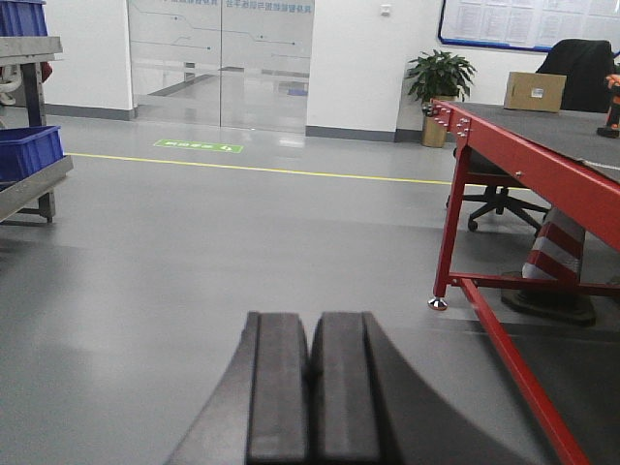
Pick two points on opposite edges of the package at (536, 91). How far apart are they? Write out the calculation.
Physical size ≈ 24.1 cm
Edge pixels: (507, 89), (562, 93)
Size in pixels = √((562 − 507)² + (93 − 89)²) = 55 px
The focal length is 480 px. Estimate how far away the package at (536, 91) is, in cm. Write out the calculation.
Distance = focal length × physical size / size in pixels = 480 × 24.1 / 55 = 210.3 cm
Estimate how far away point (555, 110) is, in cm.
207.4
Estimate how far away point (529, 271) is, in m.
2.023
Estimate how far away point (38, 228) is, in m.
2.391
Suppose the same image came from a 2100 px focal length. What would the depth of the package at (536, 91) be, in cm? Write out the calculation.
Distance = focal length × physical size / size in pixels = 2100 × 24.1 / 55 = 920.2 cm
